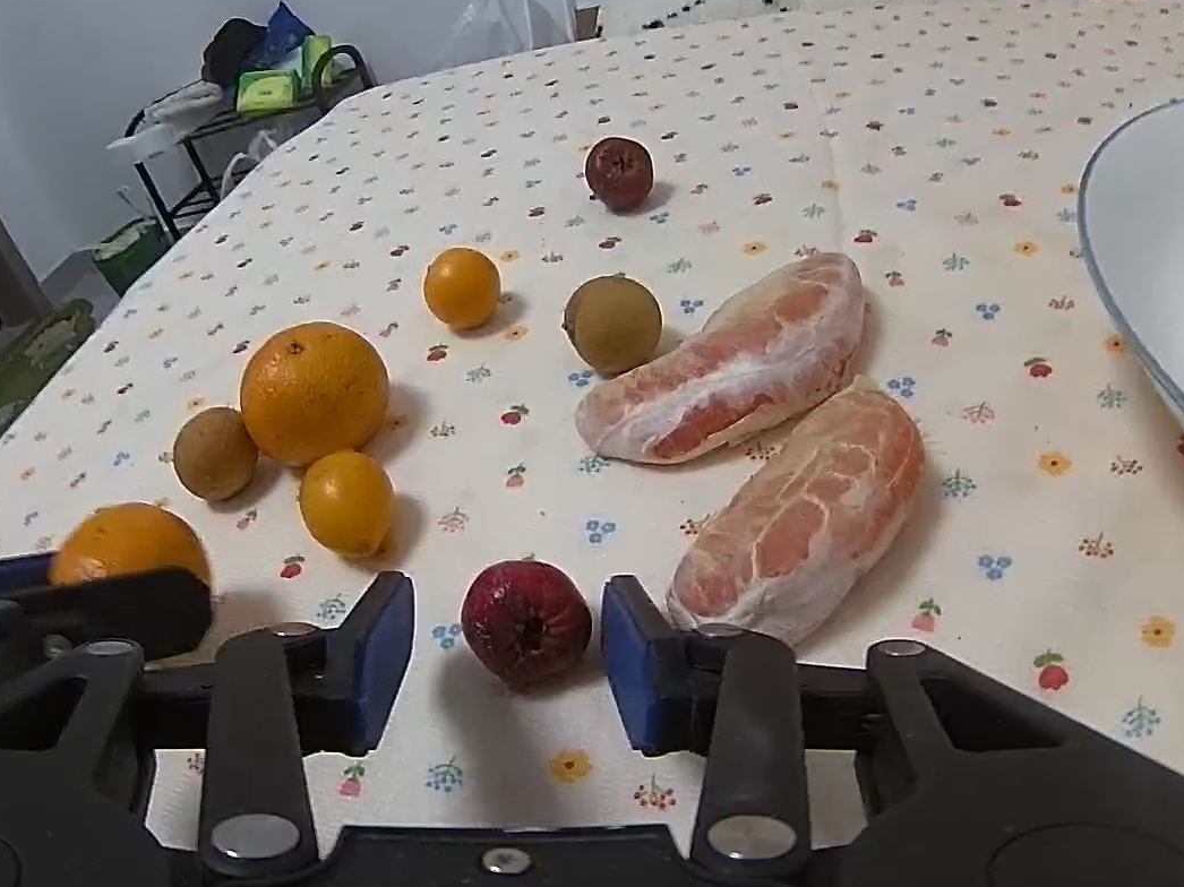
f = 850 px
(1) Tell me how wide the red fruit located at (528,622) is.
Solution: Approx. 2.3cm
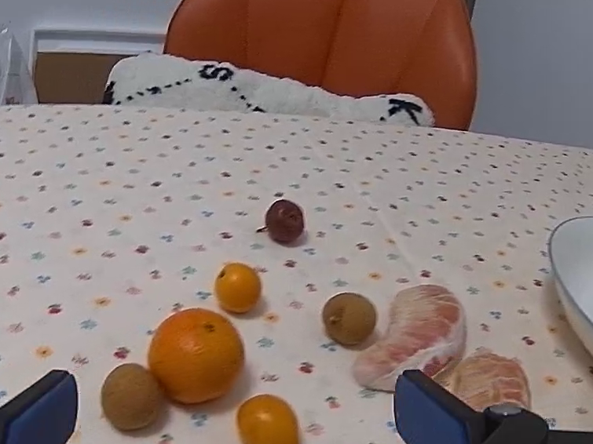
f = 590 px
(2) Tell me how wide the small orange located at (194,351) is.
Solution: Approx. 3.8cm
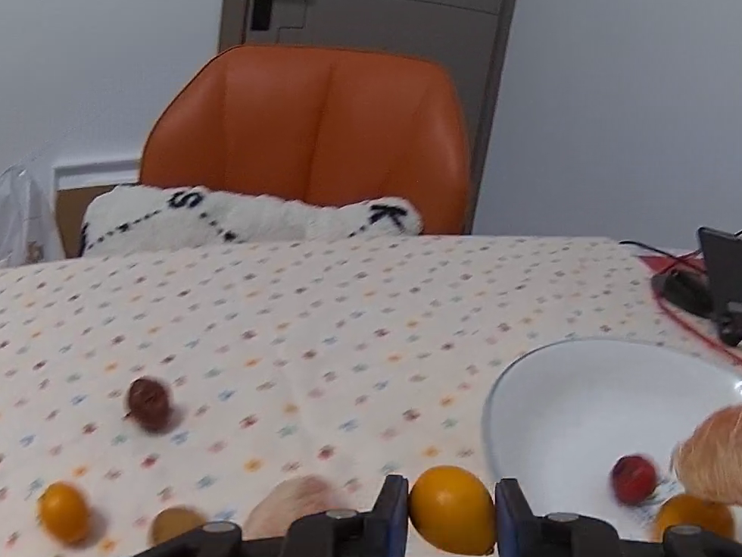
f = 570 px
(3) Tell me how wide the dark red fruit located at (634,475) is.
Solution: Approx. 2.3cm
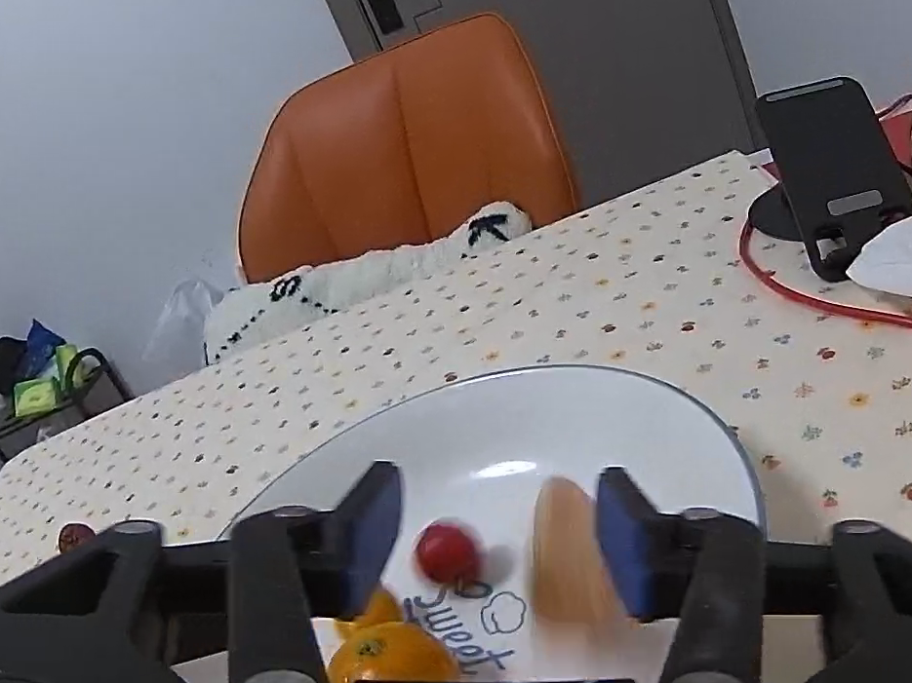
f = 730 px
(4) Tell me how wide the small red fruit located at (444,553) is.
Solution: Approx. 2.2cm
